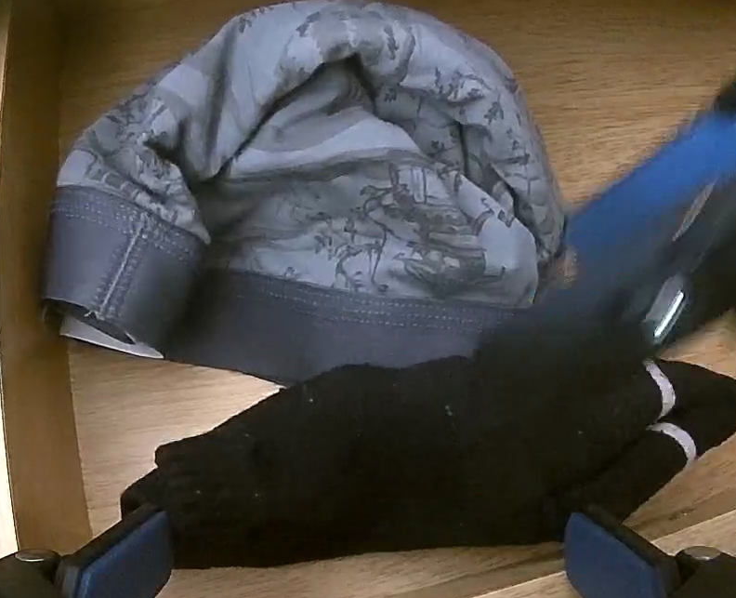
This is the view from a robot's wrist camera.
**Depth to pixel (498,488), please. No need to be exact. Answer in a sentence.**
In this image, the depth of pixel (498,488) is roughly 17 cm.

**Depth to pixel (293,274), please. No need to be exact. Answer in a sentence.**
In this image, the depth of pixel (293,274) is roughly 21 cm.

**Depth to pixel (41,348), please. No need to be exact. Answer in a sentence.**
In this image, the depth of pixel (41,348) is roughly 20 cm.

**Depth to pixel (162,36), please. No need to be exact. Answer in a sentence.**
In this image, the depth of pixel (162,36) is roughly 28 cm.

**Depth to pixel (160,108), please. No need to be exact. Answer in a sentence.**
In this image, the depth of pixel (160,108) is roughly 20 cm.

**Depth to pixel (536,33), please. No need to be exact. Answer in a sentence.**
In this image, the depth of pixel (536,33) is roughly 30 cm.

